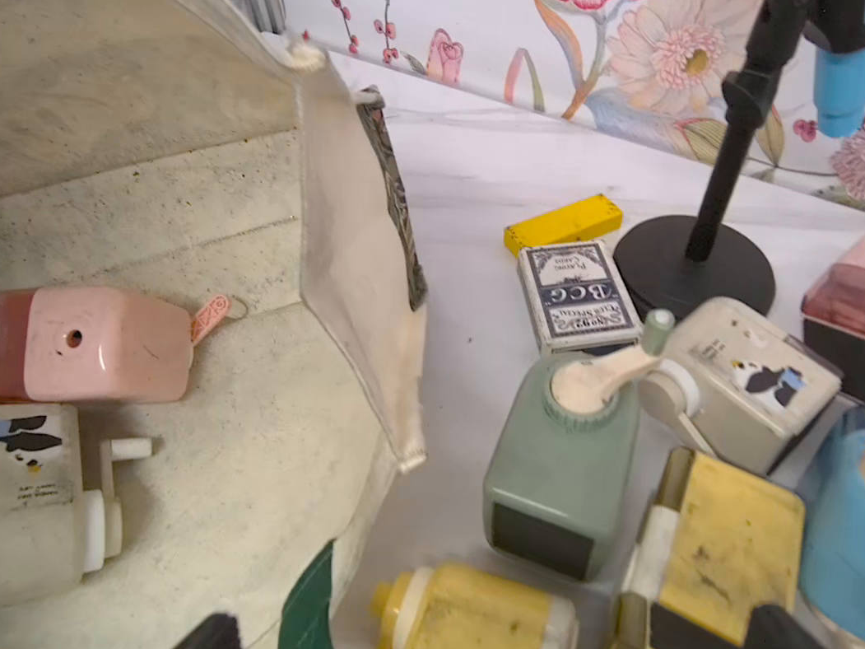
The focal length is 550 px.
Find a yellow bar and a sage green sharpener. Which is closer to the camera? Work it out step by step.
Yellow bar: at (587, 218), depth ≈ 42.3 cm
Sage green sharpener: at (565, 448), depth ≈ 24.0 cm
Compare the depths: 24.0 < 42.3
Closer to the camera: sage green sharpener
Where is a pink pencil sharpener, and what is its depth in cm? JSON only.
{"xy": [66, 345], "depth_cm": 27.1}
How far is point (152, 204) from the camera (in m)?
0.326
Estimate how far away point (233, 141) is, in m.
0.319
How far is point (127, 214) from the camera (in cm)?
32.5
